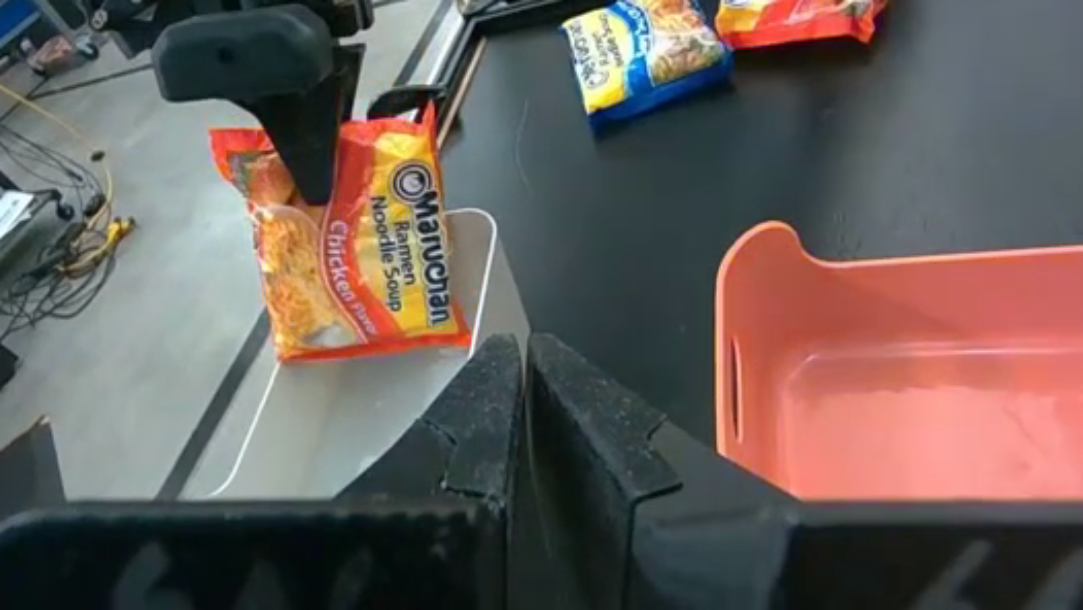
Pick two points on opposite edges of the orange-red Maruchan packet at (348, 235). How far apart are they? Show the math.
Physical span ~ 9.5 cm
Opposite edges: (257, 250), (444, 221)
Span in pixels = sqrt((444 - 257)**2 + (250 - 221)**2) = 189 px
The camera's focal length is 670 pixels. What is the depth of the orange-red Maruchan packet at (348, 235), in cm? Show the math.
Distance from the camera = focal length * physical span / span in pixels = 670 * 9.5 / 189 = 33.7 cm
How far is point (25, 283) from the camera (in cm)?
275.9
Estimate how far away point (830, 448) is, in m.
0.284
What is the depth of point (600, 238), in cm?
43.2
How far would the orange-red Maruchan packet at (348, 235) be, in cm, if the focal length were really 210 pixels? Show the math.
Distance from the camera = focal length * physical span / span in pixels = 210 * 9.5 / 189 = 10.6 cm
